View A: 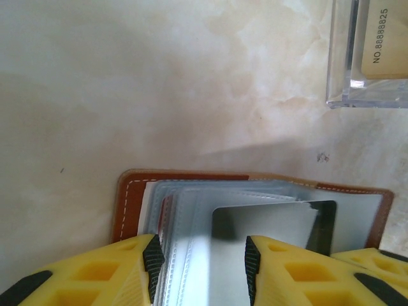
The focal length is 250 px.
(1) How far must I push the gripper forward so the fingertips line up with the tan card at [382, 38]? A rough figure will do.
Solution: 6 cm.
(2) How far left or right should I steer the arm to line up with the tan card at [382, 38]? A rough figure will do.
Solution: Right: 8 cm.
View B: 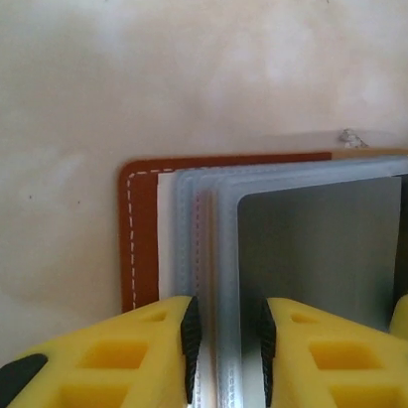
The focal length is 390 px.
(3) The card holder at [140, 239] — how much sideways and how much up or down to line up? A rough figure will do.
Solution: Left: 2 cm and up: 2 cm.
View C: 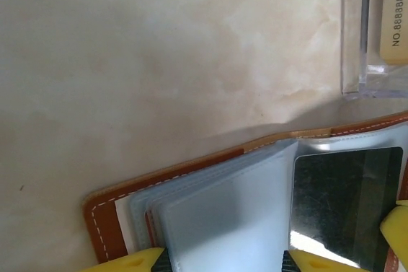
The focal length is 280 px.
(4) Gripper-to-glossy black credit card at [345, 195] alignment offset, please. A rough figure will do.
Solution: Right: 5 cm and up: 0 cm.
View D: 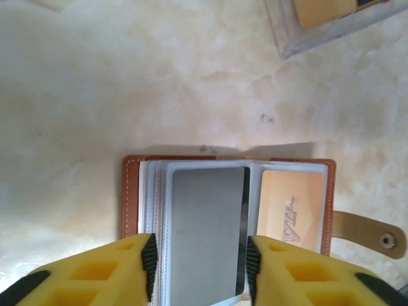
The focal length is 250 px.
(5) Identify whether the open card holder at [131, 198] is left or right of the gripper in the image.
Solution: Left.
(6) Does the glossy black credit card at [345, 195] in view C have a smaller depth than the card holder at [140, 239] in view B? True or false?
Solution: False.
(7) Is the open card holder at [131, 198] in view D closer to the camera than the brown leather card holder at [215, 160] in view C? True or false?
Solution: False.
